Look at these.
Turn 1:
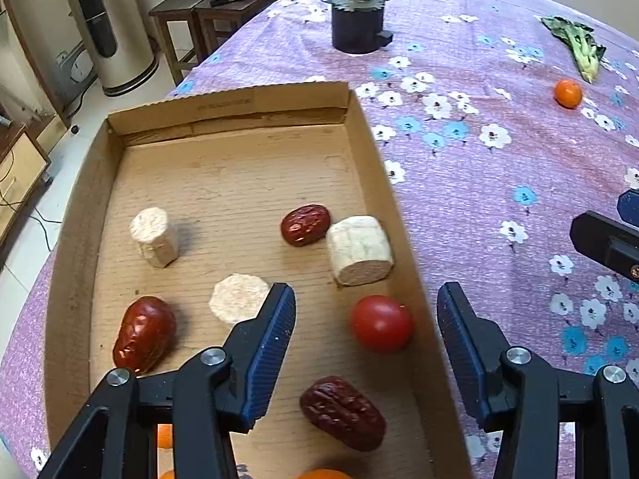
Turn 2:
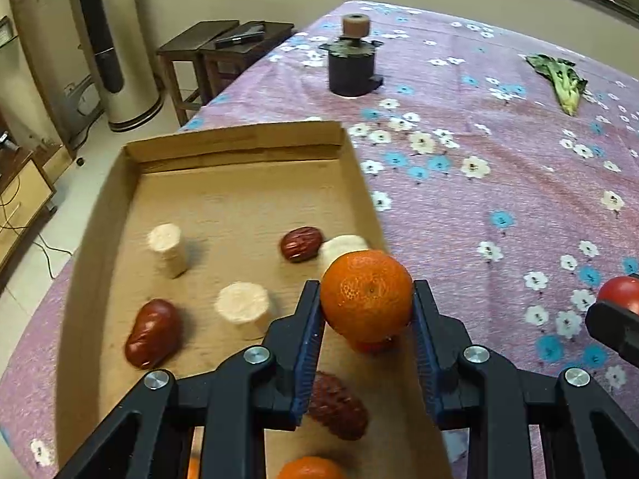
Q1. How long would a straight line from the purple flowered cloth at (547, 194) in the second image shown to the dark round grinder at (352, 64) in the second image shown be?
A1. Approx. 0.251 m.

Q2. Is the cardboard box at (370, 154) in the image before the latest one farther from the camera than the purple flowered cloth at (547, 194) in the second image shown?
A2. Nope.

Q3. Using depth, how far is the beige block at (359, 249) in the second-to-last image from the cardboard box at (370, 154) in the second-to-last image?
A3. Approx. 0.075 m.

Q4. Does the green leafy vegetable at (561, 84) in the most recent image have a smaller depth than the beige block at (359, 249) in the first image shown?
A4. Nope.

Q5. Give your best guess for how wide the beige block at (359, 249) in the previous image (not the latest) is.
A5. Approx. 0.033 m.

